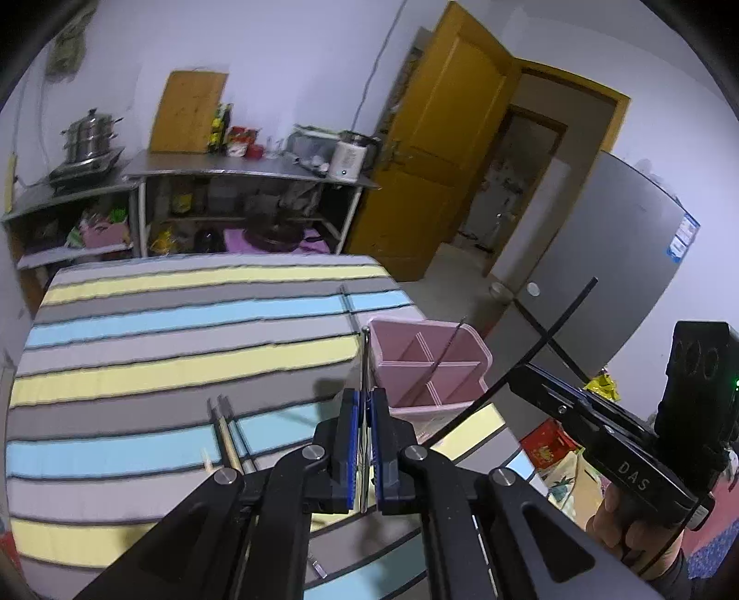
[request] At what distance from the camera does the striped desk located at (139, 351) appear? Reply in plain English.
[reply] About 29.6 centimeters from the camera.
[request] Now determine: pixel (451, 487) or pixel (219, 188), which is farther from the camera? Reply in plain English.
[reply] Looks like pixel (219, 188).
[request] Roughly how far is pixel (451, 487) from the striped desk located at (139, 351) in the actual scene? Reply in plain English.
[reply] Close to 40.7 centimeters.
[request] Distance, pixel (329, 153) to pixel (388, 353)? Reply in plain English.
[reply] Straight line: 130.3 centimeters.
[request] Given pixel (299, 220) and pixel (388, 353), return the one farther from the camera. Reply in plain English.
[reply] I'd go with pixel (299, 220).
